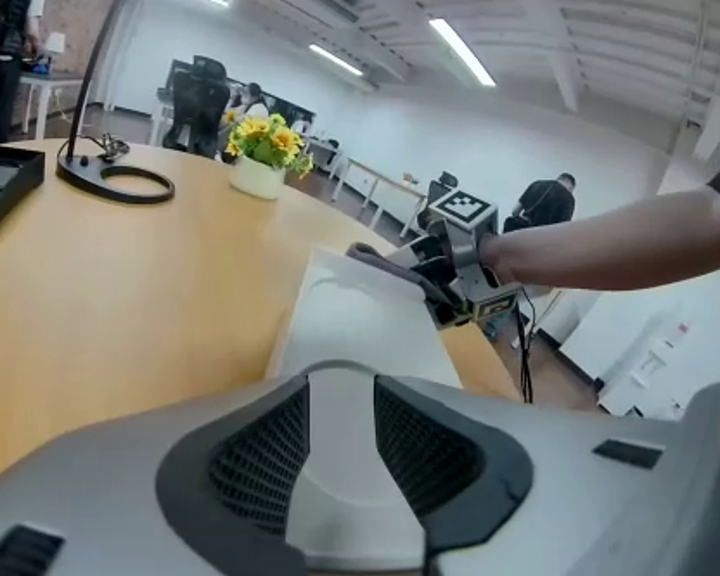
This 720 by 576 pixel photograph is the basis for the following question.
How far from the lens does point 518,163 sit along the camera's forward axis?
2.87 metres

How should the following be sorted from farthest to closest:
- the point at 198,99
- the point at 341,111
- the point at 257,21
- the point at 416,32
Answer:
1. the point at 341,111
2. the point at 257,21
3. the point at 416,32
4. the point at 198,99

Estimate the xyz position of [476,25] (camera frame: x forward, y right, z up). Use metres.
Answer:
(1.998, 1.453, 3.009)

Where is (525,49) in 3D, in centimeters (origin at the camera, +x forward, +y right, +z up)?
(192.0, 193.8, 258.0)

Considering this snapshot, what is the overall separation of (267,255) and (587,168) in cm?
360.7

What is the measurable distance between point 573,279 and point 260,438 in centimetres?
31.3

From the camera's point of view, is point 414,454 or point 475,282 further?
point 475,282

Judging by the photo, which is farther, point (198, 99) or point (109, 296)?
point (198, 99)

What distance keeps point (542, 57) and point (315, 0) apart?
312.6 centimetres

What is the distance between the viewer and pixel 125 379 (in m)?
0.14

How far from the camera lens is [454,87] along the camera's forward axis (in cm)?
336.7

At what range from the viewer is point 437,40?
2.49 meters

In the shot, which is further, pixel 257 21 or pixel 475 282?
pixel 257 21

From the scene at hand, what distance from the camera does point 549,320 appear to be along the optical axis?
2766mm

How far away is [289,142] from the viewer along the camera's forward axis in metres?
0.50

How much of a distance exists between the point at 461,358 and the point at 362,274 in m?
0.22

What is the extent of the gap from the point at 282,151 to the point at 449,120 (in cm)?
415.1

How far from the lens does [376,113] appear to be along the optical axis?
15.120ft

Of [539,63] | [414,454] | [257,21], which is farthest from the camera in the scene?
[257,21]

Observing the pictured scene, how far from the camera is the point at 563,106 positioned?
232.9 centimetres

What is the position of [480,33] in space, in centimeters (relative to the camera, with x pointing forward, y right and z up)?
(212.4, 154.5, 301.5)

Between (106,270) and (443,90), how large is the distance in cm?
493.0

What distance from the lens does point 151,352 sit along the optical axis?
17.3cm
